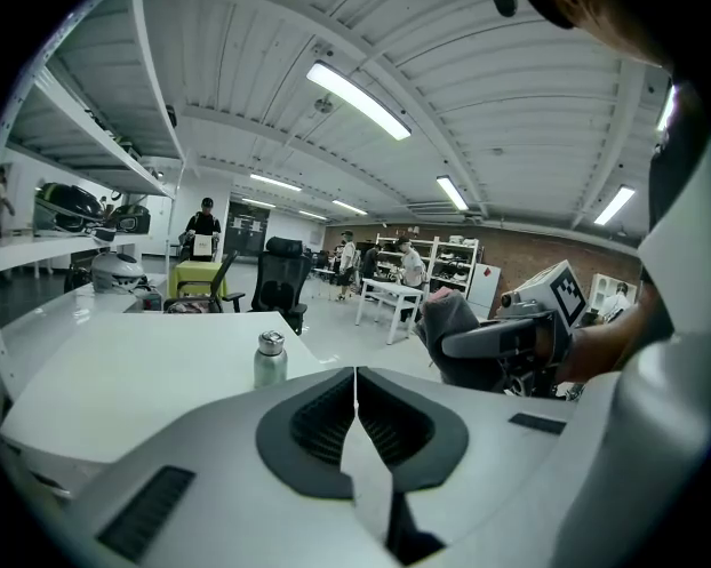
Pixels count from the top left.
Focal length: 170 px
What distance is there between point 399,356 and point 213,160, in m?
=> 5.595m
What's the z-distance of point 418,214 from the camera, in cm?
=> 428.6cm
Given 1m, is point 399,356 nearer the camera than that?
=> No
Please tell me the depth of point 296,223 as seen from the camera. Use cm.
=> 539.8cm
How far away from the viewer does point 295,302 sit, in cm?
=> 153.1cm
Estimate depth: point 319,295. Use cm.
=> 421.2cm
